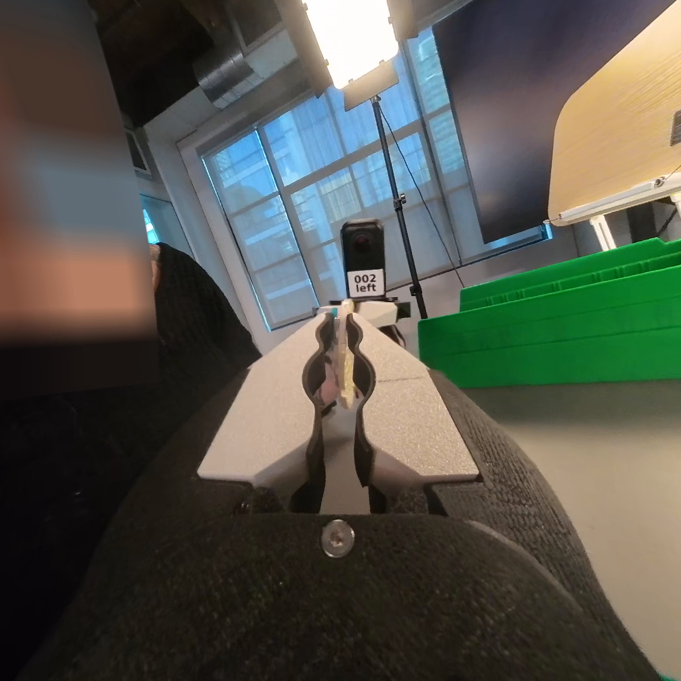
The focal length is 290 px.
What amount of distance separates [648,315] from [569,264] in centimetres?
20.9

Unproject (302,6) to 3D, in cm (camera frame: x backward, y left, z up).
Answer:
(-77.7, 10.3, 90.7)

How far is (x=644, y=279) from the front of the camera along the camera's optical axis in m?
0.233

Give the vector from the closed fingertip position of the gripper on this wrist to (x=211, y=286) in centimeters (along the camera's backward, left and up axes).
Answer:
(-23.5, 17.5, 6.0)

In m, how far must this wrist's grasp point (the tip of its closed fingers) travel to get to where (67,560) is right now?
0.240

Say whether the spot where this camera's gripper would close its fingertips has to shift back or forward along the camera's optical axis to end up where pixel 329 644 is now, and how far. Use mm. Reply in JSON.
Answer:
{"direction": "back", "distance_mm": 114}

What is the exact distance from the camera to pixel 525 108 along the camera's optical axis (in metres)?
1.232

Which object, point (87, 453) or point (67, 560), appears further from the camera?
point (87, 453)

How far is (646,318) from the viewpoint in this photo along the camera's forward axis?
0.243 m

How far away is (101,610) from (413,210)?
3.106 metres

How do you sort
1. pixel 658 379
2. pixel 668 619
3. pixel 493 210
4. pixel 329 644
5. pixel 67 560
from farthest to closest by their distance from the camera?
pixel 493 210 → pixel 658 379 → pixel 67 560 → pixel 668 619 → pixel 329 644

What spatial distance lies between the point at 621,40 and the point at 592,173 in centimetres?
122.3

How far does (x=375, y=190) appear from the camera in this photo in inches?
110.89

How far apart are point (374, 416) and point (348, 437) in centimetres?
28.9

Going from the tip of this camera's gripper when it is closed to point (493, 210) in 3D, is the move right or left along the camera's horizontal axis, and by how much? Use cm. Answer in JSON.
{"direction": "right", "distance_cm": 73.1}

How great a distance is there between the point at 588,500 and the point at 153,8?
3.361 meters

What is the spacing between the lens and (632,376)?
0.266 metres

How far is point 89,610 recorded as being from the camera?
0.149 feet

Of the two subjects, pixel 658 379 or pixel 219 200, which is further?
pixel 219 200

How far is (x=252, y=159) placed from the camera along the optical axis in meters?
3.054

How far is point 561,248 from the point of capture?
2.524 meters

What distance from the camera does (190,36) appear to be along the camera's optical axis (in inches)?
88.87

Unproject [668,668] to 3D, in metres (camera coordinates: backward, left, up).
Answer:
(-0.105, -0.121, -0.121)

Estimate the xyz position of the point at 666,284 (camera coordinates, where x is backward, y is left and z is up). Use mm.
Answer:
(-227, -259, 45)

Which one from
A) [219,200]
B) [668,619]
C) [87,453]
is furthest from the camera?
[219,200]

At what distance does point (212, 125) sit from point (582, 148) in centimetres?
350.7

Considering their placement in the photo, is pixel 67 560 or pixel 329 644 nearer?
pixel 329 644
